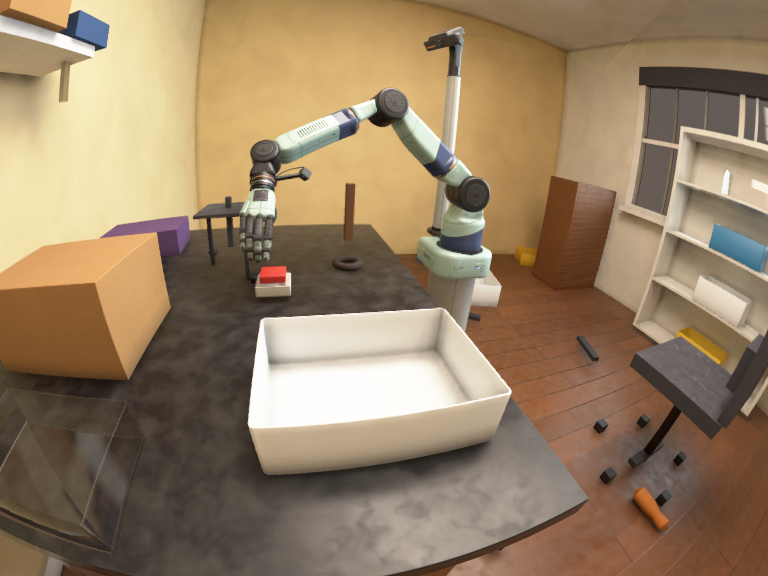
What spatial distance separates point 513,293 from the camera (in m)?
2.724

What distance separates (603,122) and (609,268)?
5.159ft

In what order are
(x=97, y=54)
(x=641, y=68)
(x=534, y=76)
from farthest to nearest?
(x=534, y=76) > (x=641, y=68) > (x=97, y=54)

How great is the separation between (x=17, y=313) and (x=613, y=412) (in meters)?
2.252

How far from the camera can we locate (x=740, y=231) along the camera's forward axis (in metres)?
1.325

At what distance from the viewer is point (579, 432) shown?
1279mm

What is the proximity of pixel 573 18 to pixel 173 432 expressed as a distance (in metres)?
3.776

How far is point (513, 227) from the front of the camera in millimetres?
3666

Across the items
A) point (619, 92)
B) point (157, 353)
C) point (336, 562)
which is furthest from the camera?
point (619, 92)

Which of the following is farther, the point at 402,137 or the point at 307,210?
the point at 307,210

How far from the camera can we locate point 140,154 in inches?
57.86

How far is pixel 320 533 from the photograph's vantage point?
265 mm

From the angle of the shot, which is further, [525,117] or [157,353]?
[525,117]

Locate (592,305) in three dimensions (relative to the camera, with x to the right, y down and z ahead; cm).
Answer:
(193.1, 16.2, 260.6)

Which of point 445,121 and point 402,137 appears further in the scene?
point 445,121

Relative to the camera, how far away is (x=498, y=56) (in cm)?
273.5

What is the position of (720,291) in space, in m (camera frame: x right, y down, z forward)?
(2.304, 0.024, 1.389)

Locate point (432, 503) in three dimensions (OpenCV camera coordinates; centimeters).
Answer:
(5.4, 24.0, 30.8)

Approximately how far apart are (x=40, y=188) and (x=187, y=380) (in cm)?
107.4

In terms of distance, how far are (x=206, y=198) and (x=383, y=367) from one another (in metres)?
2.919

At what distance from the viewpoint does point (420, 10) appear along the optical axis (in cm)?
237.8

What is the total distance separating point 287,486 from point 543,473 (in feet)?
1.034

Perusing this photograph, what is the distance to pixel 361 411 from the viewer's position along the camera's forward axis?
434mm
